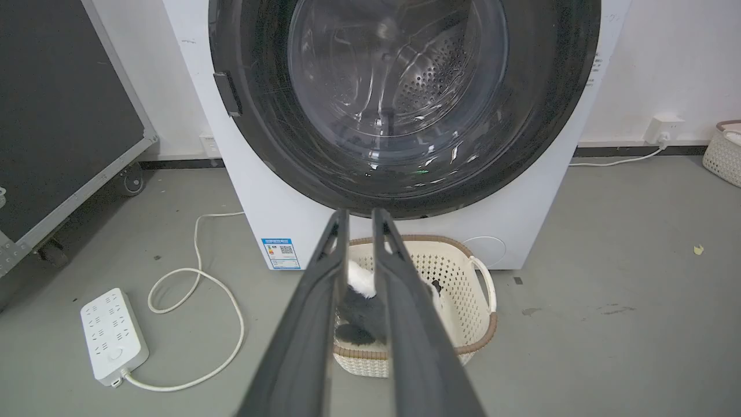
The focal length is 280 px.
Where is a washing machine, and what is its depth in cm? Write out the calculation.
Pixel: (402, 106)
Edges: (213, 134), (580, 134)
Span in pixels = 580 - 213 = 367 px
Real span ≈ 60.0 cm
Depth = focal length · real span / span in pixels = 280 · 60.0 / 367 = 45.8 cm
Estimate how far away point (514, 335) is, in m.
0.571
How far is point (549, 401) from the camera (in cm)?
47.6
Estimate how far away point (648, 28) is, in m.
0.773
